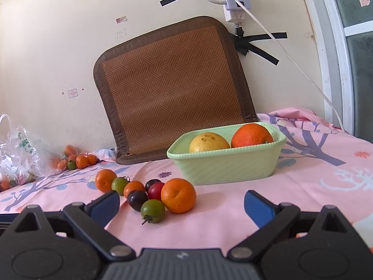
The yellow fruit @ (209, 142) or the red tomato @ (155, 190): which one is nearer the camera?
The red tomato.
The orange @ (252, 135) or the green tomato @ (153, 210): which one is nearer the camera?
The green tomato.
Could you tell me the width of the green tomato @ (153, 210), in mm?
Approximately 28mm.
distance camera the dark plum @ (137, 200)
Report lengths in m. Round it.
Approximately 0.24m.
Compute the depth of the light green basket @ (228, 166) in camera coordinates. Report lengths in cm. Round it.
Approximately 27cm.
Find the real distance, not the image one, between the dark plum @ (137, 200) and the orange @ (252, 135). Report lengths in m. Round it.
Approximately 0.18m.
